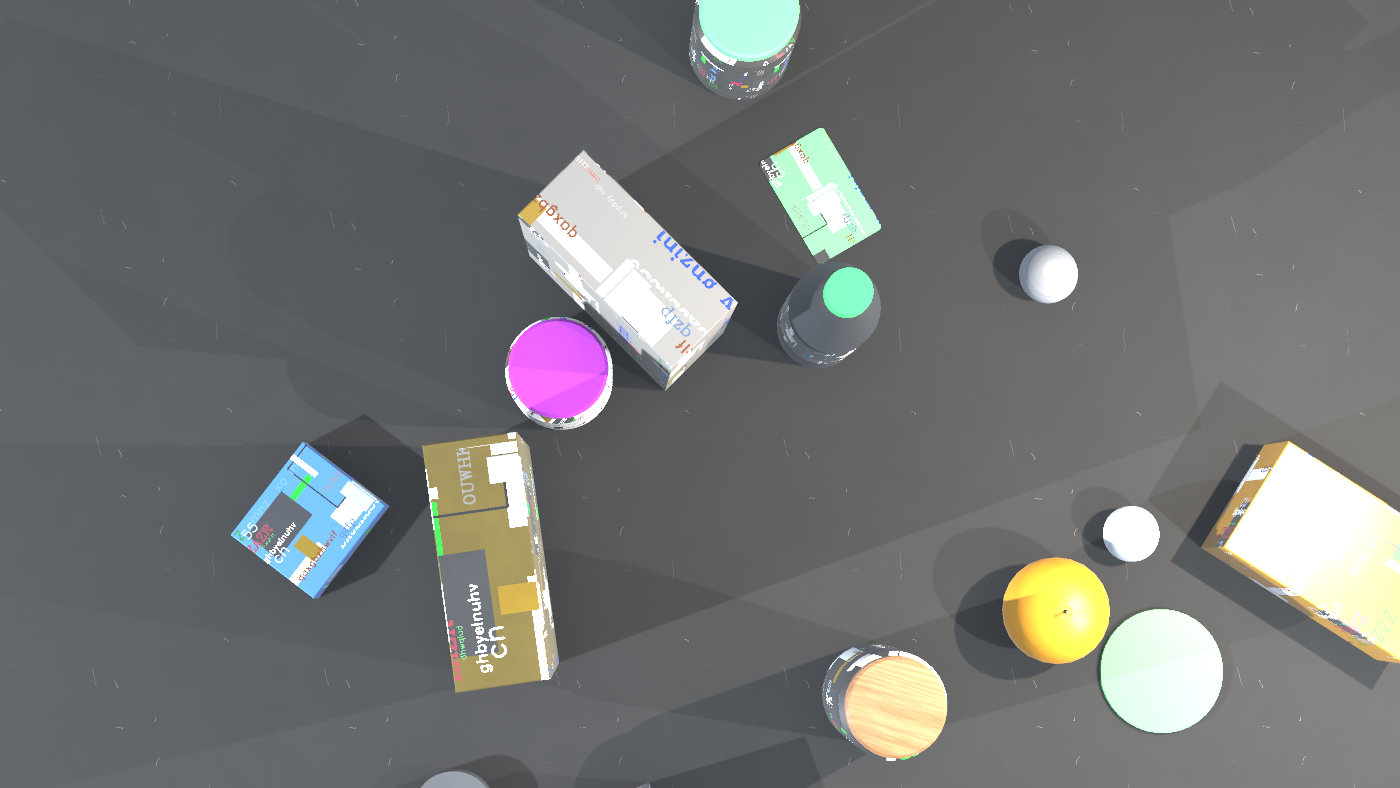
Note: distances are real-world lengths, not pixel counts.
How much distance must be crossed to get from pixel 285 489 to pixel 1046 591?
53.5 centimetres

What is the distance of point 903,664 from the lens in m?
1.53

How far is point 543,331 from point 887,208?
28.4 cm

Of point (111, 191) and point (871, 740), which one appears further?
point (111, 191)

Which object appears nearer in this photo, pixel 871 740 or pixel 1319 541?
pixel 871 740

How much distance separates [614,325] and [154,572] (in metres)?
0.38

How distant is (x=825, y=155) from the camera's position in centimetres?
170.5

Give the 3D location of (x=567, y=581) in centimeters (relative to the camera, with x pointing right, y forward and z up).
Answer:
(-9.5, 167.9, -13.4)

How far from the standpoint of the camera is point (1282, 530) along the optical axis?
1.63 metres

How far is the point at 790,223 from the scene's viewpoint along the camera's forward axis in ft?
5.58

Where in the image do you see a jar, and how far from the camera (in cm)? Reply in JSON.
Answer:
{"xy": [885, 701], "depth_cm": 152.9}

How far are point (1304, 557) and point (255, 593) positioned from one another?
0.74 m

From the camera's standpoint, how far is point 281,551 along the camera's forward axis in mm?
1646

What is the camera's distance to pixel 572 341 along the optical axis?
5.208 ft

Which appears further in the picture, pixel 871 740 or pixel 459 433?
pixel 459 433

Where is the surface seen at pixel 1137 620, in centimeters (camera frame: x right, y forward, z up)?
(31.4, 168.7, -16.2)

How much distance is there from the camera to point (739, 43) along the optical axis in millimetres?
1569

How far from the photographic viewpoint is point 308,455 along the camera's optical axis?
5.416ft
